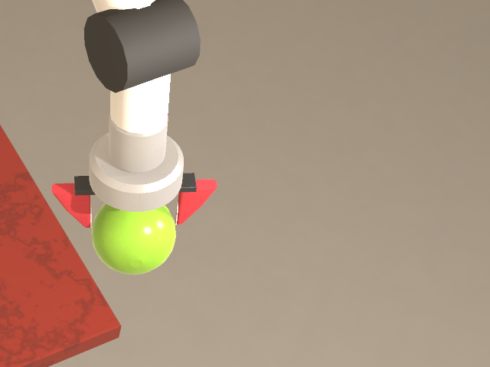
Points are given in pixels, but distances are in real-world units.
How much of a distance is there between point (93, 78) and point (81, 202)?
173.1 centimetres

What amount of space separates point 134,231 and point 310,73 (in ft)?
6.324

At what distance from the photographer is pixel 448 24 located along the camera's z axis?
9.760ft

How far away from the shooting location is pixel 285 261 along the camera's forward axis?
88.69 inches

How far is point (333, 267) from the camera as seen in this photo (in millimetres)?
2271

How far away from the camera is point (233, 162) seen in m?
2.417

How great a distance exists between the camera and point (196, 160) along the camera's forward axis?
2.395 metres

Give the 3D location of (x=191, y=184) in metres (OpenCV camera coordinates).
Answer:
(-0.044, 0.001, 0.815)

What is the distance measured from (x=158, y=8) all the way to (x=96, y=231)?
22.4 centimetres

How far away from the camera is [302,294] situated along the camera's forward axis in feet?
7.221

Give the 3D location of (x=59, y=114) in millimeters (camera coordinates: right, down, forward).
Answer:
(-453, -169, 2395)

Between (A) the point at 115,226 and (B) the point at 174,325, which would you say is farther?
(B) the point at 174,325

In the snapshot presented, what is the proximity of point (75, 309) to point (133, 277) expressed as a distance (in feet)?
3.215

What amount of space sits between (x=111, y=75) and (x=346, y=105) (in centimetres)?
198.6

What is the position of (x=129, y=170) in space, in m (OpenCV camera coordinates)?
(-0.090, -0.010, 0.769)

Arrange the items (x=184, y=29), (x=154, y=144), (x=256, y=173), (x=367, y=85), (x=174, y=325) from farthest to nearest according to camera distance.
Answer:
(x=367, y=85)
(x=256, y=173)
(x=174, y=325)
(x=154, y=144)
(x=184, y=29)

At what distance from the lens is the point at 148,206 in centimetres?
77.9

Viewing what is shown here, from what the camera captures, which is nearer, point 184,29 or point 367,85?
point 184,29

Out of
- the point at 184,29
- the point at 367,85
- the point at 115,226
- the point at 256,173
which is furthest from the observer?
the point at 367,85

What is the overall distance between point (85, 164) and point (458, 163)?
3.216 ft

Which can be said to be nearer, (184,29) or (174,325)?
(184,29)

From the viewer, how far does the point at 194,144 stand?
7.965 feet

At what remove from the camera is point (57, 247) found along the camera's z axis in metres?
1.208
